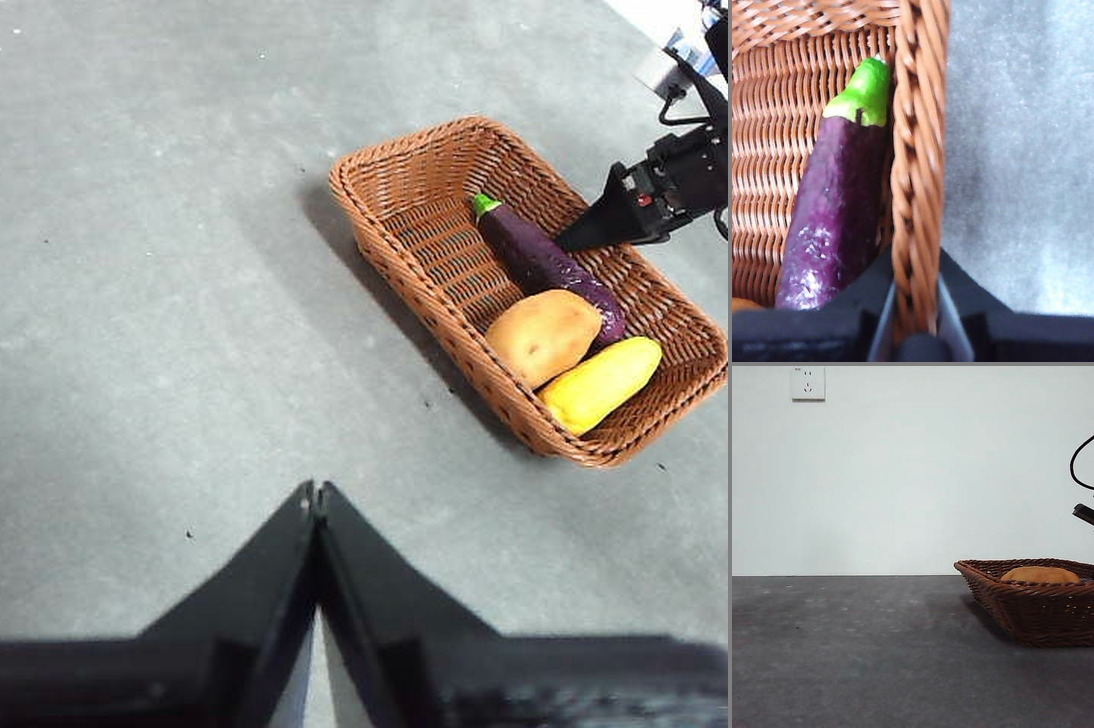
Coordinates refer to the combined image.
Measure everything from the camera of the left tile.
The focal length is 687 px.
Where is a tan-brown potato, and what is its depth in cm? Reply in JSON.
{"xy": [544, 336], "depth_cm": 47.1}
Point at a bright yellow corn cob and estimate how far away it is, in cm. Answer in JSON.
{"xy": [601, 384], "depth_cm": 46.0}
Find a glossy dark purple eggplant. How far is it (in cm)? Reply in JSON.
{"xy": [547, 263], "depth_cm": 53.2}
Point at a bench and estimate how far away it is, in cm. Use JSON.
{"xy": [79, 303], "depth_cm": 47.2}
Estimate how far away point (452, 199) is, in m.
0.613
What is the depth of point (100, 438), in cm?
42.0
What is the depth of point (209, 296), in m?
0.501
